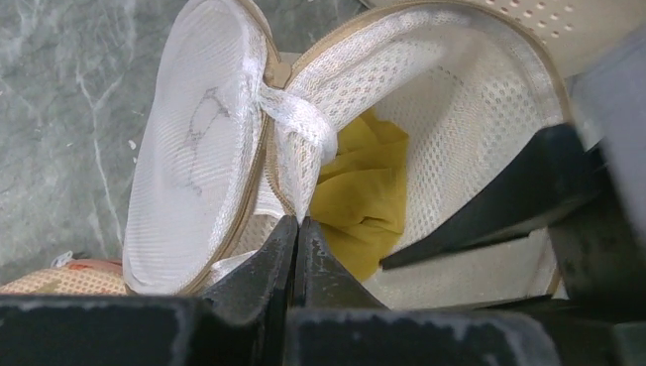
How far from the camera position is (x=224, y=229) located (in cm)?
15.8

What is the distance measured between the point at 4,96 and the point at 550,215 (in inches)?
12.75

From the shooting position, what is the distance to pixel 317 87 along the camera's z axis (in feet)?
0.514

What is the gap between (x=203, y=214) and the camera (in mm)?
172

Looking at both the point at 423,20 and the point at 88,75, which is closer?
the point at 423,20

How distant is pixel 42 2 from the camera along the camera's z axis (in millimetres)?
288

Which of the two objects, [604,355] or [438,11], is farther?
[438,11]

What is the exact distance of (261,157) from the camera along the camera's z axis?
15.4cm

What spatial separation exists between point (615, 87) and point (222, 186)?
0.423 ft

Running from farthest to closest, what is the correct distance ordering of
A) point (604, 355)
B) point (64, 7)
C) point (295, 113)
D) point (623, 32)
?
point (64, 7), point (623, 32), point (295, 113), point (604, 355)

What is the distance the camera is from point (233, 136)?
0.531 ft

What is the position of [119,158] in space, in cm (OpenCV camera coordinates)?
(-14.0, -1.7, 29.1)

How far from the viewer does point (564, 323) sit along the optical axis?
12.9 cm

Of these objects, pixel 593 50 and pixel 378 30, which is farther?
pixel 593 50

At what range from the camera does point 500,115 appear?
206 mm

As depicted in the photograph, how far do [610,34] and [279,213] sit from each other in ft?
0.653

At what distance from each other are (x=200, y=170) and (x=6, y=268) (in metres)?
0.185

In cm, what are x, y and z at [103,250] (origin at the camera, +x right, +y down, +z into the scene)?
(-14.7, 4.5, 28.4)

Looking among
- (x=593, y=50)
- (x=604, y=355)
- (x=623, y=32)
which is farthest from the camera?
(x=593, y=50)

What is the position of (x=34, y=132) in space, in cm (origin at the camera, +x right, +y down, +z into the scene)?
(-19.2, -3.4, 28.0)

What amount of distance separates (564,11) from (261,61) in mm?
171

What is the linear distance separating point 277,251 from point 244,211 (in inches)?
2.02

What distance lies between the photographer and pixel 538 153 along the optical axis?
0.401 ft
